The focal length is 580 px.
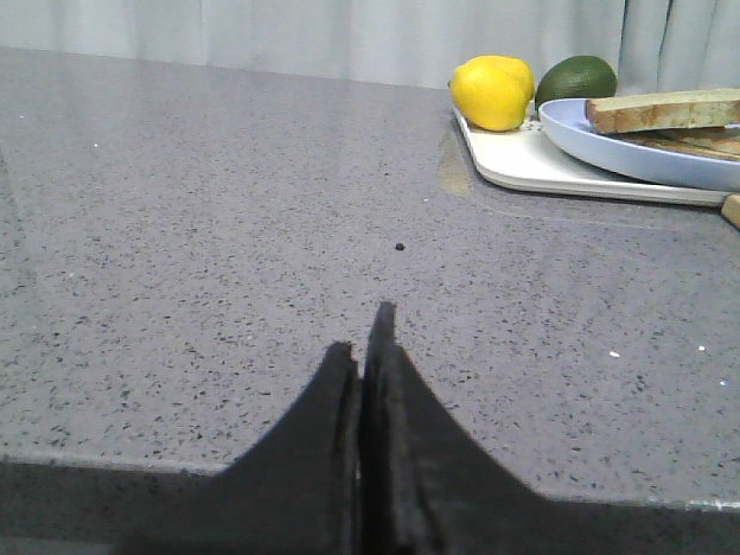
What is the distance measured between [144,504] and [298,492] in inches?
5.83

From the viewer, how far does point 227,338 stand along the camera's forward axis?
245 mm

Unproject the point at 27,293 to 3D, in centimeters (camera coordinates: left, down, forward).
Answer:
(15.1, 0.7, 26.2)

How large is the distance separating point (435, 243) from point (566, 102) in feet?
0.981

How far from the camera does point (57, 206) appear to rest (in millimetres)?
341

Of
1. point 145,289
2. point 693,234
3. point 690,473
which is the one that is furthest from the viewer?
point 693,234

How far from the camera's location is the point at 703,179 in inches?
16.04

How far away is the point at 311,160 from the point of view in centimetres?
45.0

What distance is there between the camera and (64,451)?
0.189m

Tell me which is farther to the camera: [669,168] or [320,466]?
[669,168]

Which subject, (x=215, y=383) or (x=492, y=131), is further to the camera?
(x=492, y=131)

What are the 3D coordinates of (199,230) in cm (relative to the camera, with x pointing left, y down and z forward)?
(9.6, -2.7, 33.0)

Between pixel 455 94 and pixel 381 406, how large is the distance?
488 millimetres

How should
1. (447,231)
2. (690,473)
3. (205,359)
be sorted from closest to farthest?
(690,473)
(205,359)
(447,231)

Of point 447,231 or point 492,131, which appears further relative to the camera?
point 492,131

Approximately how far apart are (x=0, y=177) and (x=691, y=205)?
0.473 m

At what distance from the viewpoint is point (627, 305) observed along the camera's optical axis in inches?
11.65

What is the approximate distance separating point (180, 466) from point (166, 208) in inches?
7.97

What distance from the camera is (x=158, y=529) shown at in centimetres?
5.6

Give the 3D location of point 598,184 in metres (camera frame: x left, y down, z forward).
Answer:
(-0.162, -0.066, 0.415)

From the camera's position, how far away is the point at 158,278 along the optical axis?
0.924 ft

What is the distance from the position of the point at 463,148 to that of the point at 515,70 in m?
0.115

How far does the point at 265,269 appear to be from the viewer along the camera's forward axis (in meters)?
0.297
